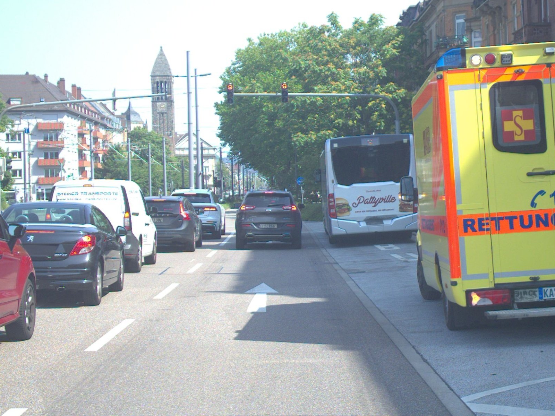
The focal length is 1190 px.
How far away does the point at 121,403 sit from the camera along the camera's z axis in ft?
27.7

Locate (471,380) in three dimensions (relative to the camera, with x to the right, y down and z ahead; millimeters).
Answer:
(1529, 1347, 9330)

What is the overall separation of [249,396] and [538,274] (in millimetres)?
3527

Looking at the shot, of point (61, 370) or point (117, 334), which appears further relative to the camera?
point (117, 334)

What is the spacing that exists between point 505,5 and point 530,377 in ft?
190

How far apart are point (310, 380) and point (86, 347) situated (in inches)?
120

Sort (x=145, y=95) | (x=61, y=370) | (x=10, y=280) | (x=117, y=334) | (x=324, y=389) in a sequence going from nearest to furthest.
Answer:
(x=324, y=389) < (x=61, y=370) < (x=10, y=280) < (x=117, y=334) < (x=145, y=95)

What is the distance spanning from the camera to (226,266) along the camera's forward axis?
82.1 feet

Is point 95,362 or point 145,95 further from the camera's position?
point 145,95

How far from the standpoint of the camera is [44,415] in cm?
801

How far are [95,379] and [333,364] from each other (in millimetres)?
2139

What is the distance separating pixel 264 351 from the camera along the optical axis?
11.2 metres

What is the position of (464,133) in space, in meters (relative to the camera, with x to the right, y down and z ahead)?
(1.73, -0.68, 10.94)

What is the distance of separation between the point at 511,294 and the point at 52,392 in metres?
4.47

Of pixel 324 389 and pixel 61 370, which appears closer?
pixel 324 389

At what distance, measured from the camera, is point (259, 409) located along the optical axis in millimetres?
8173

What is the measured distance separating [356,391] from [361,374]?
0.90 meters

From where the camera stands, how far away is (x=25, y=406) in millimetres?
8363

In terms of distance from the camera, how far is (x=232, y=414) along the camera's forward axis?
7.97 metres

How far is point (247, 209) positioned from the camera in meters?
32.6

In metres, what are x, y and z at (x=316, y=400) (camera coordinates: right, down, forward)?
(0.28, 1.37, 8.52)

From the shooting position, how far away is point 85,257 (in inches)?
612

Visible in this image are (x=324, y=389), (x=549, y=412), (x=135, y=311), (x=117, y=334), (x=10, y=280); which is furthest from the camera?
(x=135, y=311)
